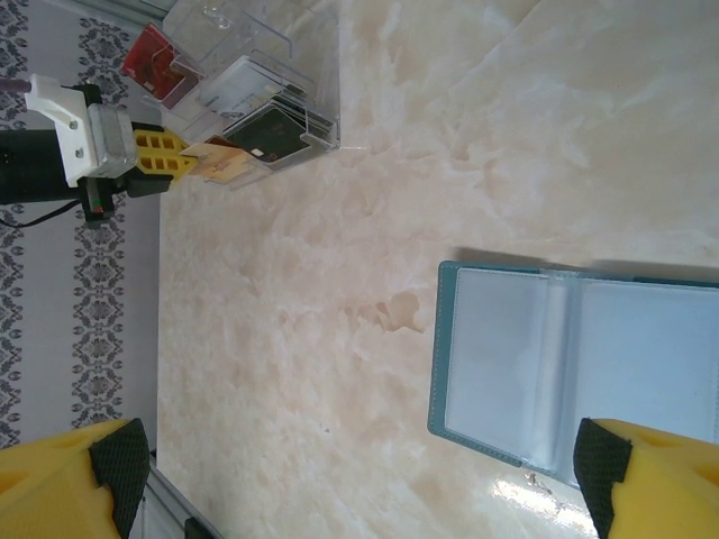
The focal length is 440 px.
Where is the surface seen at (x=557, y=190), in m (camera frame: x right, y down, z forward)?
(0.099, -0.042, 0.220)

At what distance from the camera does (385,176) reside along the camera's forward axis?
31.2 cm

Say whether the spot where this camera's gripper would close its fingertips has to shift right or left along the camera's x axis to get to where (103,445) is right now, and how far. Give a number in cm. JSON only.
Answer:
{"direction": "left", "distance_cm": 4.7}

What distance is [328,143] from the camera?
357 millimetres

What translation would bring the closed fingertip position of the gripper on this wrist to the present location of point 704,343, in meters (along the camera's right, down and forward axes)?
(0.133, -0.009, 0.076)

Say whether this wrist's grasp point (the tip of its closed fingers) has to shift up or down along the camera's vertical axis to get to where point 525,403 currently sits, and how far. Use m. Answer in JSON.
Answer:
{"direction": "down", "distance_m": 0.031}

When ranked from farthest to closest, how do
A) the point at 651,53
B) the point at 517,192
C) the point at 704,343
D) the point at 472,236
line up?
the point at 472,236 → the point at 517,192 → the point at 651,53 → the point at 704,343

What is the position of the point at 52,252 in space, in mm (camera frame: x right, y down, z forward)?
(-457, -33, 650)

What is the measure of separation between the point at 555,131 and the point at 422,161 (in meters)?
0.087

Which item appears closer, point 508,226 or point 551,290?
point 551,290

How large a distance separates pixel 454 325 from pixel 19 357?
659 mm

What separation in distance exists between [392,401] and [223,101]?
0.272m

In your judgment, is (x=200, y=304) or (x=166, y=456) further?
(x=166, y=456)

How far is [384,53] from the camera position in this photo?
314 millimetres

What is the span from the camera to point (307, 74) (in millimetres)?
387

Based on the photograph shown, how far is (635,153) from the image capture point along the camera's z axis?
0.194 m

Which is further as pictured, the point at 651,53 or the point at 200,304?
the point at 200,304

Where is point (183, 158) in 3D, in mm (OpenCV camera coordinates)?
(-159, -105, 398)

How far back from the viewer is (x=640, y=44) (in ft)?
0.633

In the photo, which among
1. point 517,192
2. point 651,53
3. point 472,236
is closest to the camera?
point 651,53

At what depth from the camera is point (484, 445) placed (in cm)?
24.0

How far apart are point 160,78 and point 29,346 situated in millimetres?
476

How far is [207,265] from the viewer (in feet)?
1.789

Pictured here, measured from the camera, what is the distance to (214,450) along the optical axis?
523mm

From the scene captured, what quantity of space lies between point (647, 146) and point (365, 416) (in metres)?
0.242

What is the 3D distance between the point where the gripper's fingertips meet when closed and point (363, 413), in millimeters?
244

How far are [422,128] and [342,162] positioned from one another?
8.3 centimetres
